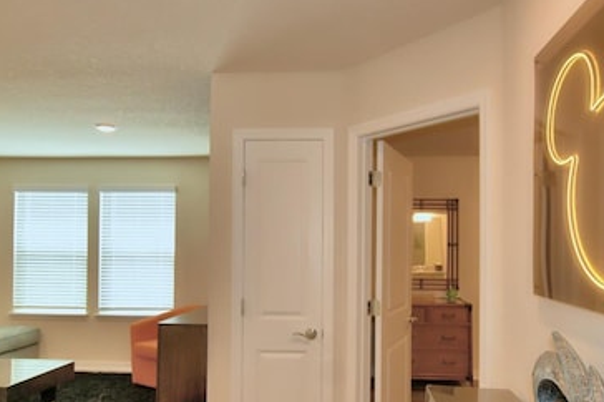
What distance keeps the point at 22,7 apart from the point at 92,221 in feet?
12.5

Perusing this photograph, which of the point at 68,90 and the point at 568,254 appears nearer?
the point at 568,254

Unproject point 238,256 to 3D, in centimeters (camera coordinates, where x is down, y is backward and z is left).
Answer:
(33, -266, 35)

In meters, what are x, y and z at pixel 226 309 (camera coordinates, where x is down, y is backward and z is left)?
(0.63, -2.65, 0.42)

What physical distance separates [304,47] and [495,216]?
4.19 feet

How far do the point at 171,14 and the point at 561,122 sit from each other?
1653 mm

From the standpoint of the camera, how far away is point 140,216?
553 cm

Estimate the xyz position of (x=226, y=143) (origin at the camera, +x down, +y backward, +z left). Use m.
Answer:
(-0.32, -2.75, 0.42)

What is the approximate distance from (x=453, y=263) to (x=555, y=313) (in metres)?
3.67

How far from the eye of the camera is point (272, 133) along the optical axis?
2704 millimetres

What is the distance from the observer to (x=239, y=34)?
7.46 feet

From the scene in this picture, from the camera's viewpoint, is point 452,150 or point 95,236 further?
point 95,236

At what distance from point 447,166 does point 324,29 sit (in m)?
3.13

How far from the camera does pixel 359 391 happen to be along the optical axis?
2424 mm

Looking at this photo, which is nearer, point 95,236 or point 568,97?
point 568,97

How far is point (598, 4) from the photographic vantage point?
103cm

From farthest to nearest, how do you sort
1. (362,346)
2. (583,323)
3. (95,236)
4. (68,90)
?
(95,236) → (68,90) → (362,346) → (583,323)

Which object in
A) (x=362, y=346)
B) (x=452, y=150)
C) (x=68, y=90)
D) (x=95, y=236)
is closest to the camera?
(x=362, y=346)

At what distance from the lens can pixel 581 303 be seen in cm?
103

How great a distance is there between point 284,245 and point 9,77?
6.36ft

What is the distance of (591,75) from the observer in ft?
3.40

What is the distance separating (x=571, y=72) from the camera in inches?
44.9

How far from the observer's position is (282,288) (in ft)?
8.60
